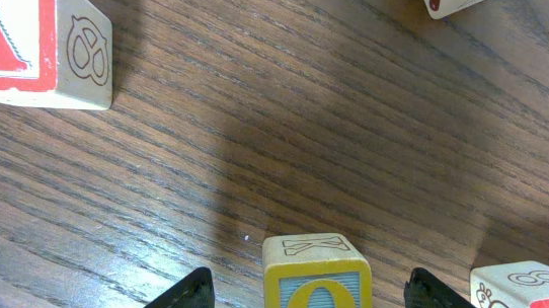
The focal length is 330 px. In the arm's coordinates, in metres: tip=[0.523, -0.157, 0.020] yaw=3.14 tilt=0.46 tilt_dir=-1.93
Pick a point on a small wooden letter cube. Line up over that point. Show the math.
Small wooden letter cube: pixel (47, 69)
Where the gripper would land: (304, 287)
Gap right in the picture ≈ -0.063 m
Gap up in the picture ≈ 0.058 m
Picture right, in the arm's axes = (cos(yaw), sin(yaw)) = (cos(3.14), sin(3.14)) = (-1.000, 0.002)
Picture up, in the arm's axes = (-sin(yaw), cos(yaw)) = (-0.002, -1.000)
Move = gap right · picture right + gap up · picture up = -0.063 · (-1.000, 0.002) + 0.058 · (-0.002, -1.000) = (0.063, -0.058) m
New position = tip + move = (0.523, -0.157) + (0.063, -0.058) = (0.586, -0.215) m
Distance to move = √(0.063² + (-0.058)²) = 0.086 m
Lined up to begin with (within 0.02 m)? 0.086 ≥ 0.02, so no
